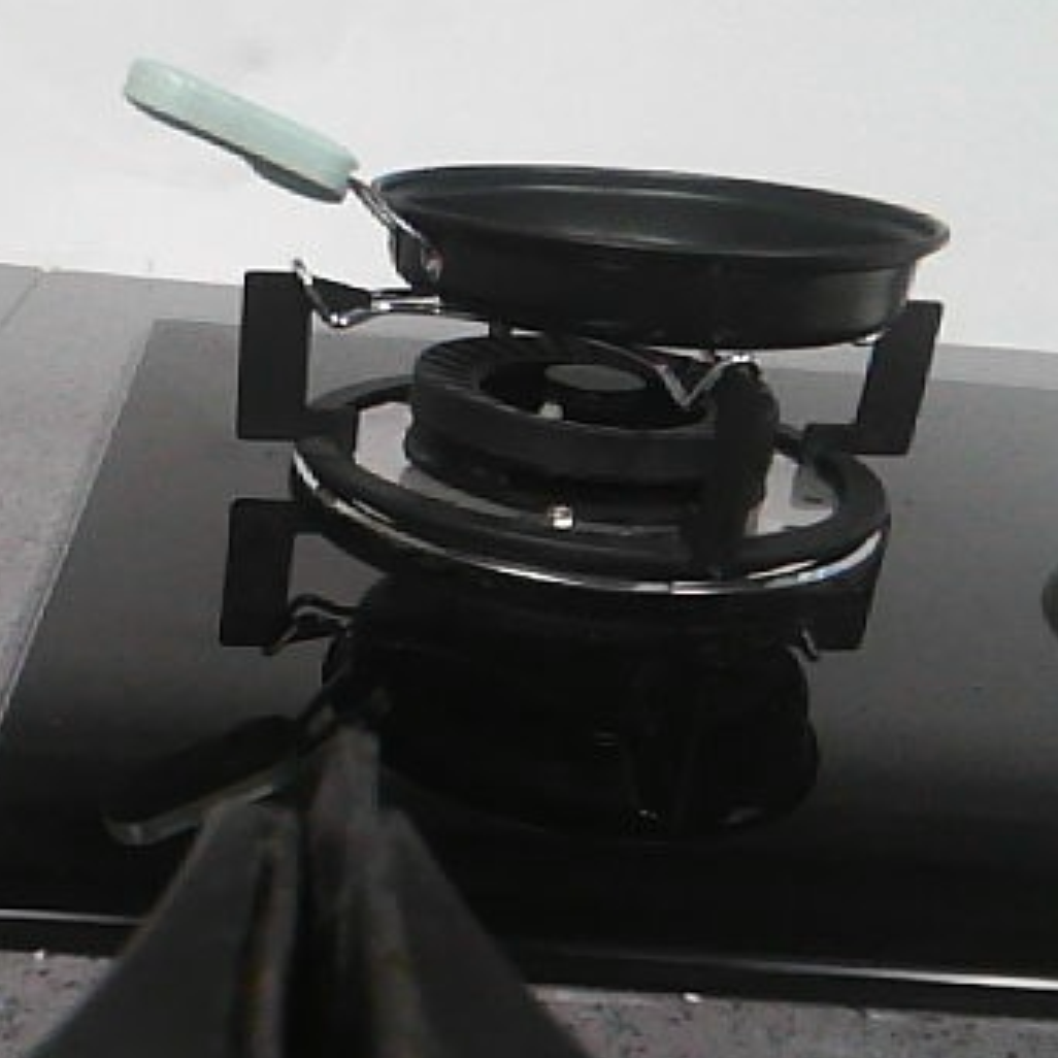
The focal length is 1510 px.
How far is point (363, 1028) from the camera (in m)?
0.090
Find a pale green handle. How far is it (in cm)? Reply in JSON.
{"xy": [292, 156], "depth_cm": 39.2}
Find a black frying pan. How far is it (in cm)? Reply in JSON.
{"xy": [601, 252], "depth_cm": 37.6}
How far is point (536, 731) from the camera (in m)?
0.323
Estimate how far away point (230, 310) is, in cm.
67.5
